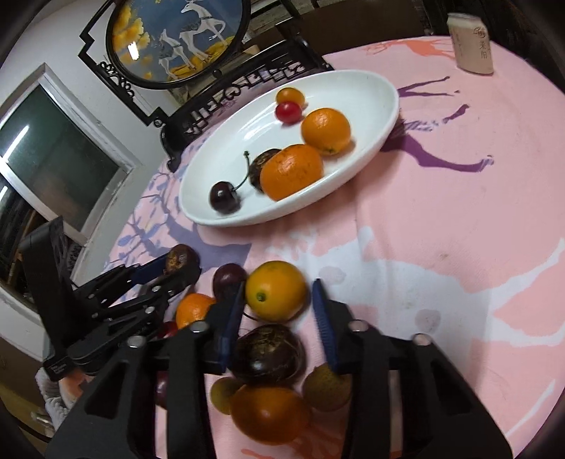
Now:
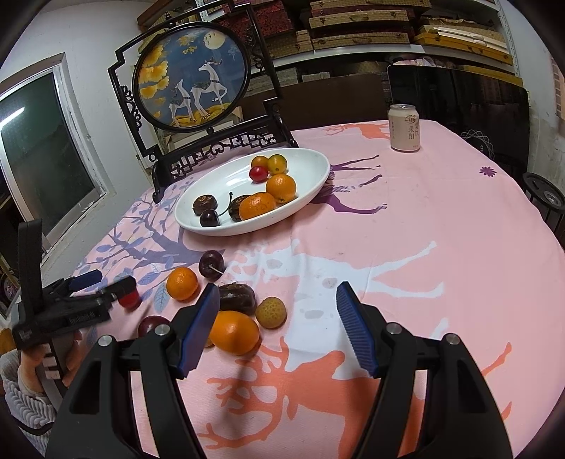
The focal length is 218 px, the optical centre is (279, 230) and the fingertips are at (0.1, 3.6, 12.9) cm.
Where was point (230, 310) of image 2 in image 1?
[261, 387]
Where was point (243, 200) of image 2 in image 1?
[268, 160]
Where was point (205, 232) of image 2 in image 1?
[217, 225]
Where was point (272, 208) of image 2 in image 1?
[317, 176]
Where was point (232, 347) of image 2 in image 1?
[269, 436]
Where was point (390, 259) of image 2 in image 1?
[516, 270]
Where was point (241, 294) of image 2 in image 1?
[275, 367]
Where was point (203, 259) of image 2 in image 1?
[215, 283]
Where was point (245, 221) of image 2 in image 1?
[272, 207]
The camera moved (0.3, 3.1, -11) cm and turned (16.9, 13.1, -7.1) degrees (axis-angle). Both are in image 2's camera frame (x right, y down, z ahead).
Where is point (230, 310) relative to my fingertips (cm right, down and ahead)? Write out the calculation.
Same point in image 1: (261, 387)
Lens distortion: too large to triangulate
Depth by eye ≈ 16.7 cm
Right of the camera ≈ -4.1 cm
Down from the camera ≈ 6.5 cm
From the fingertips = (right, down, depth) − fingertips = (-4.1, 6.5, 16.7) − (0.1, 3.6, 12.9) = (-4.2, 2.9, 3.8) cm
Would closing now pinch that exact spot? no
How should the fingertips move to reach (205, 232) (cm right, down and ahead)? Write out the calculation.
Same point in image 1: (217, 225)
Lens distortion: small
Without the rotation = (217, 225) rotated by (-16.9, -13.1, 7.1) degrees = (152, 281)
Parallax in x = 152 − 205 = -53 px
Pixels from centre = 152 − 279 = -127 px
Depth = (focal length × move right − pixels from centre × move ahead) / parallax = (218 × 0.3 − (-127) × (-11)) / (-53) = (65.4 − 1397) / (-53) = -1331.6 / (-53) = 25.1 cm
Right of the camera ≈ -8.9 cm
Down from the camera ≈ 0.2 cm
From the fingertips = (right, down, depth) − fingertips = (-8.9, 0.2, 25.1) − (0.1, 3.6, 12.9) = (-9.0, -3.4, 12.2) cm
Would closing now pinch that exact spot? no
